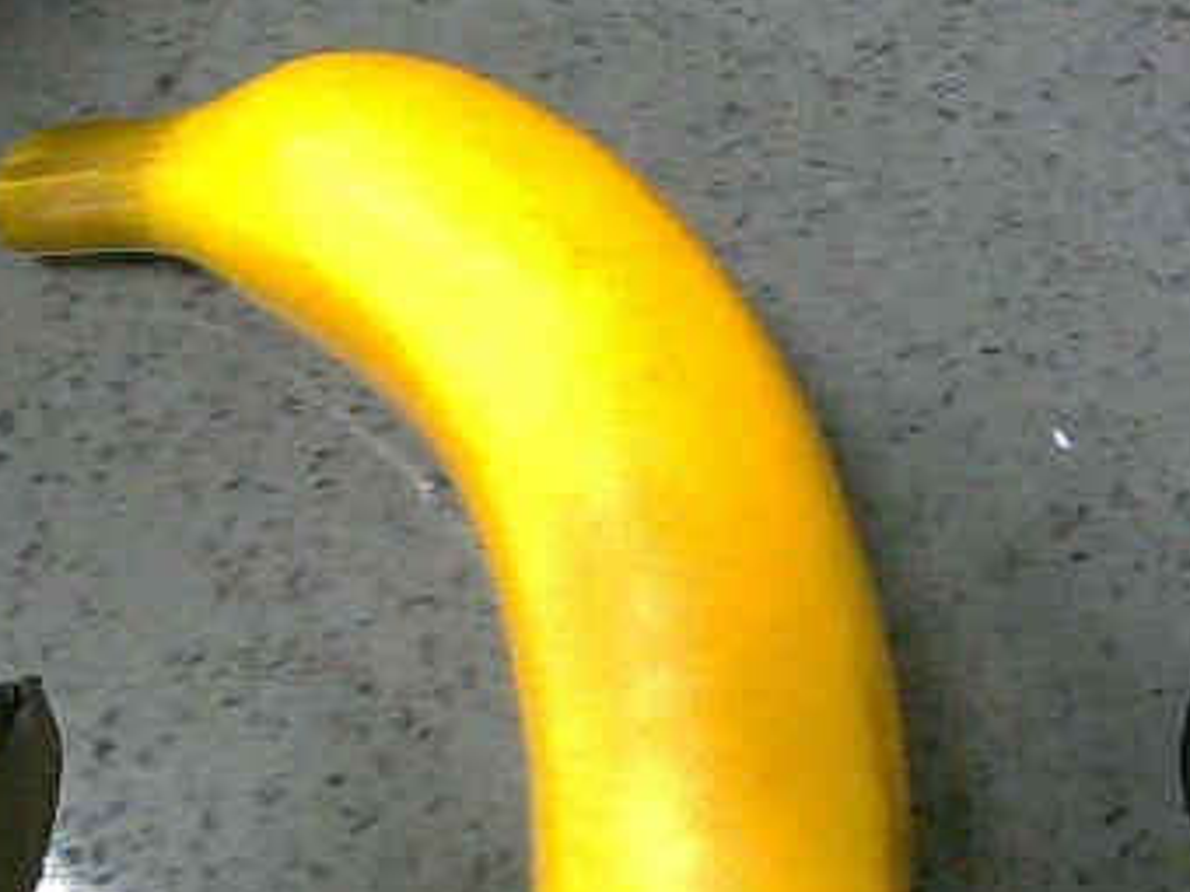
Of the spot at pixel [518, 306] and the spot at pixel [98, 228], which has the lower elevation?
The spot at pixel [98, 228].

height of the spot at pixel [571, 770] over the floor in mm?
33mm.

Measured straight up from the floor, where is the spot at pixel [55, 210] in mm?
15mm.

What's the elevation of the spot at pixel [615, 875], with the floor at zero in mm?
35mm.

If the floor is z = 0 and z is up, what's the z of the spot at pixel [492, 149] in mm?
34mm.

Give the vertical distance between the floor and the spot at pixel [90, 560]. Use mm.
0mm.

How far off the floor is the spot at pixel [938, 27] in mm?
0mm.

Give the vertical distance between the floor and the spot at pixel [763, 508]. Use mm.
36mm.

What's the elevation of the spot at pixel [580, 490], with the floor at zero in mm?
36mm.

